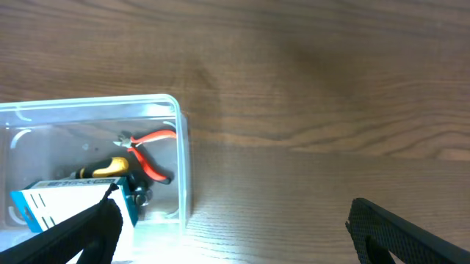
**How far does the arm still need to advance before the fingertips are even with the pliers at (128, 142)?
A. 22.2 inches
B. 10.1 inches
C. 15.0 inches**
B.

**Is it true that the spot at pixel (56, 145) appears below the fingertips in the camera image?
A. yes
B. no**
B.

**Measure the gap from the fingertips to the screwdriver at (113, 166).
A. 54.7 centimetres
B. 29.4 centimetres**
B.

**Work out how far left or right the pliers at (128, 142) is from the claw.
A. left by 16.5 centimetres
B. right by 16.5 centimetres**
A.

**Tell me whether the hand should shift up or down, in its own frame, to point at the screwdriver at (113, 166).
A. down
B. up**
A.

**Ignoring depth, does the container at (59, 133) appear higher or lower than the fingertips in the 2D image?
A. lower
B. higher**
B.

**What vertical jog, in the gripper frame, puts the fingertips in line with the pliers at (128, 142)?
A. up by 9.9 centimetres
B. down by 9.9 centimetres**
B.

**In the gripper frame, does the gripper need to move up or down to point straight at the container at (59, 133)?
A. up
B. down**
B.

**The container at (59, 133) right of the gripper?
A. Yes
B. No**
B.

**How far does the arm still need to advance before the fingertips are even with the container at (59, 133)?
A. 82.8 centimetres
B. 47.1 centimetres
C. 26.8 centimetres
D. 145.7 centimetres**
C.

